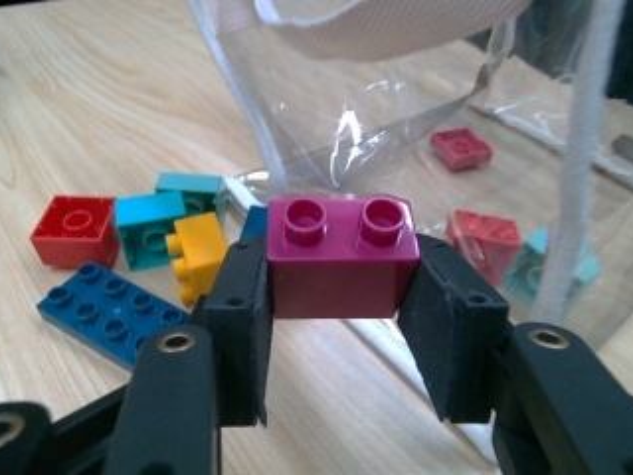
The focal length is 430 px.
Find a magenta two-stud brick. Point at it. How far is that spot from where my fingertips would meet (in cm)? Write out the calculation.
Where the fingertips would meet: at (336, 263), depth: about 11.2 cm
Magenta two-stud brick: at (339, 260), depth: about 8.9 cm
Forward = object depth - fingertip depth = 8.9 - 11.2 = -2.3 cm
Right of the fingertips: about -0.1 cm
Down from the fingertips: about -0.2 cm
Distance = sqrt(forward^2 + right^2 + down^2) = sqrt((-2.3)^2 + (-0.1)^2 + (-0.2)^2) = 2.3 cm
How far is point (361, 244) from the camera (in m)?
0.091
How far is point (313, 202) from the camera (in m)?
0.093
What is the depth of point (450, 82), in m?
0.398
